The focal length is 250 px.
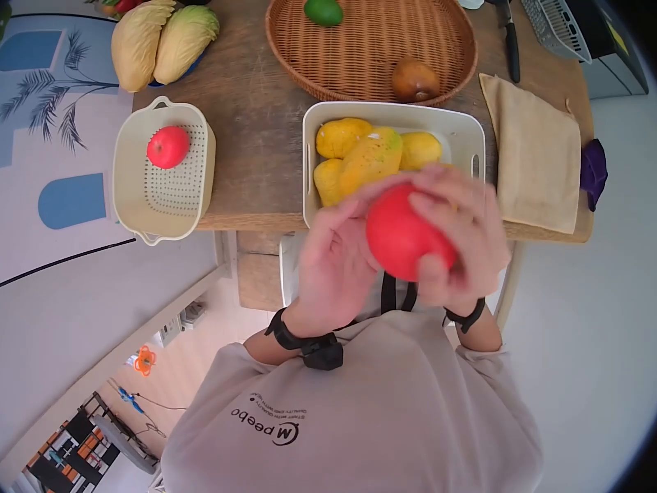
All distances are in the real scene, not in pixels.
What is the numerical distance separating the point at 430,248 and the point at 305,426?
0.207m

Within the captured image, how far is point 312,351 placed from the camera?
276 millimetres

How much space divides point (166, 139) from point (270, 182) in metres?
0.203

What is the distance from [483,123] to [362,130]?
0.243 metres

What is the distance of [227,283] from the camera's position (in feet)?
4.271

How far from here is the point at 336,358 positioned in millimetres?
262

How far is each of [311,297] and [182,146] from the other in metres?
0.345

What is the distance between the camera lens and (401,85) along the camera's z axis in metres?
0.289

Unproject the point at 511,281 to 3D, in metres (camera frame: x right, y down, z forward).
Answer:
(1.130, 0.204, 1.237)

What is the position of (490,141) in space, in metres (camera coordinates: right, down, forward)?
(0.294, -0.187, 0.358)

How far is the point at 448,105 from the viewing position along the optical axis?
348mm

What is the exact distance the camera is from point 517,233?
40.2cm

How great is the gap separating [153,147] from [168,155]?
0.036 meters

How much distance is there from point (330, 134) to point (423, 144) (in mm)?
126

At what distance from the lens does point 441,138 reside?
35.8cm

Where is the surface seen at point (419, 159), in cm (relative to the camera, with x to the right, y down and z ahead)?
(12.4, -11.6, 30.9)

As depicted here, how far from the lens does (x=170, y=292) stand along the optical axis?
2.563 feet

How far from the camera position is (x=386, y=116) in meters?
0.336
